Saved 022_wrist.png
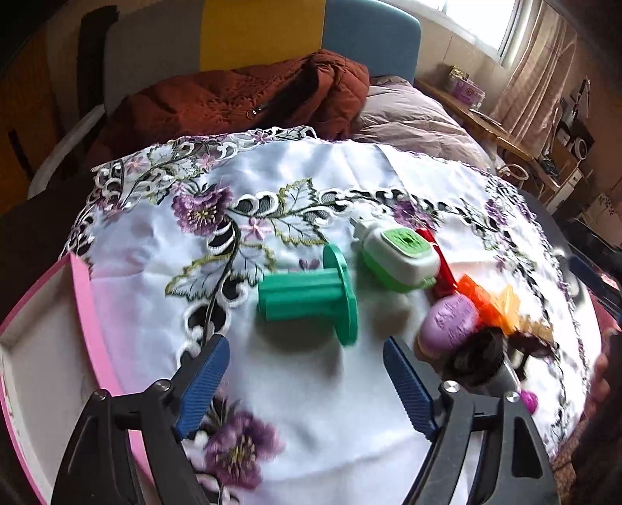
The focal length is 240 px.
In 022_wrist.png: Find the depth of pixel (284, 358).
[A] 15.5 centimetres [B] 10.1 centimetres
[A] 15.5 centimetres
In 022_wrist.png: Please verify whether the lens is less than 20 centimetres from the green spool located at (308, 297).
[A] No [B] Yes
[B] Yes
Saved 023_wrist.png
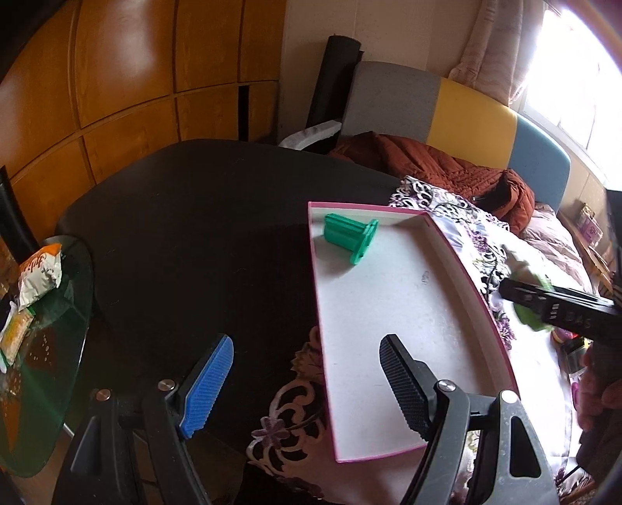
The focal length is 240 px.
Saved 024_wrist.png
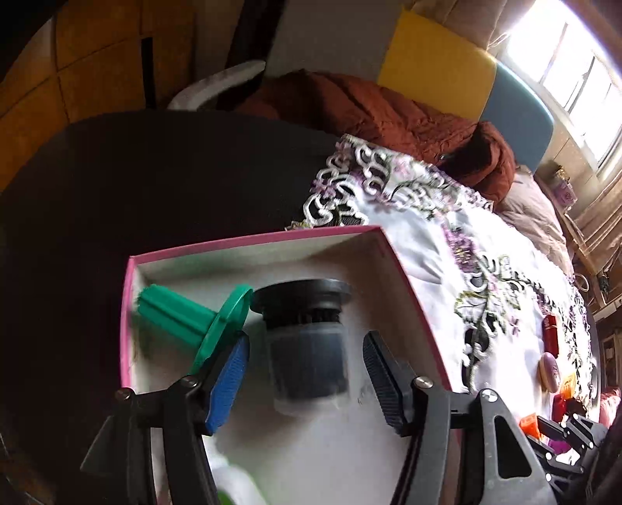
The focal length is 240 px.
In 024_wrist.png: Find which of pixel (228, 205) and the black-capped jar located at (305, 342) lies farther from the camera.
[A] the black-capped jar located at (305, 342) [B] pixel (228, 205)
[B] pixel (228, 205)
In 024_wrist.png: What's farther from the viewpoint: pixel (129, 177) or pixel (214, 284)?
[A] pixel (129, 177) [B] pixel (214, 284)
[A] pixel (129, 177)
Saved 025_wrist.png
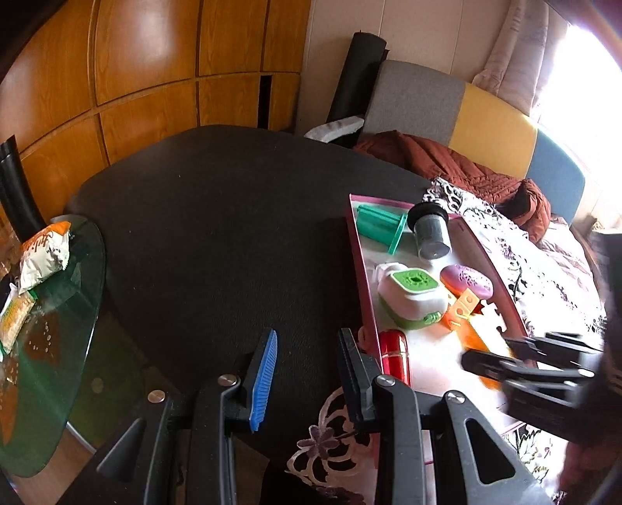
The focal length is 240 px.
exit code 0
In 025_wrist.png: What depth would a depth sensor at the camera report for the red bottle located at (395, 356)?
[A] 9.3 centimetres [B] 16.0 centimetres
[B] 16.0 centimetres
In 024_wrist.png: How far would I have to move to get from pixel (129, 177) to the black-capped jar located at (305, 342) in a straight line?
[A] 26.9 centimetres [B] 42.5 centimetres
[A] 26.9 centimetres
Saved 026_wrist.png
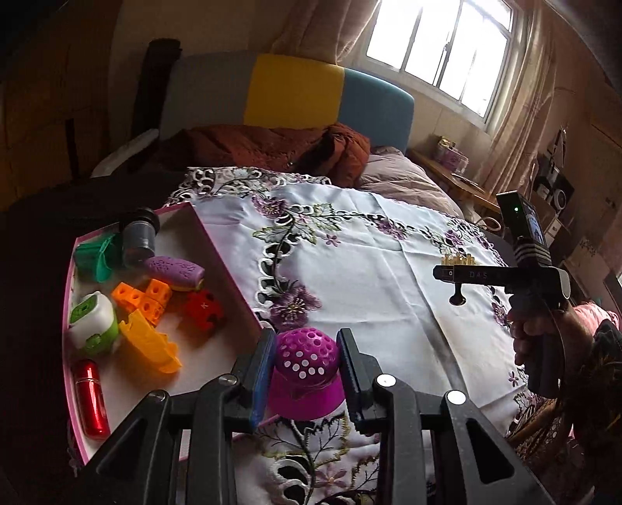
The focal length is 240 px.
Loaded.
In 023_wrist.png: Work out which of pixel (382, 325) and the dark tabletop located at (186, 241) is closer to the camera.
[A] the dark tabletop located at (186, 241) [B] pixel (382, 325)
[B] pixel (382, 325)
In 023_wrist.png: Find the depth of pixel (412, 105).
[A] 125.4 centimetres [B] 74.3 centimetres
[B] 74.3 centimetres
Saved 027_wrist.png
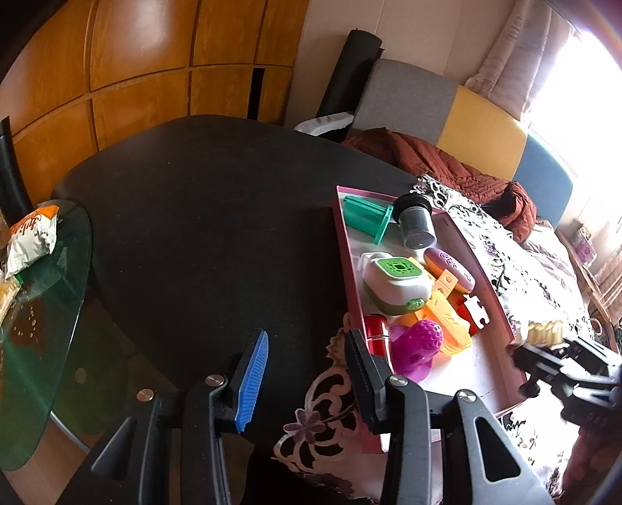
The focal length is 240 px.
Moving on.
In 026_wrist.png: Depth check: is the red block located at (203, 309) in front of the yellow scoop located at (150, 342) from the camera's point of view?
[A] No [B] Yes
[A] No
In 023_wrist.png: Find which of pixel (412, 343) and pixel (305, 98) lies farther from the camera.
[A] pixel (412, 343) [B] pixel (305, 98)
[B] pixel (305, 98)
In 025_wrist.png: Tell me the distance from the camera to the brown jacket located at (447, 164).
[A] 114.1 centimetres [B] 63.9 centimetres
[B] 63.9 centimetres
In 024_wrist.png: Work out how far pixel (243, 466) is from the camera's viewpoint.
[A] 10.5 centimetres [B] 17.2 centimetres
[A] 10.5 centimetres
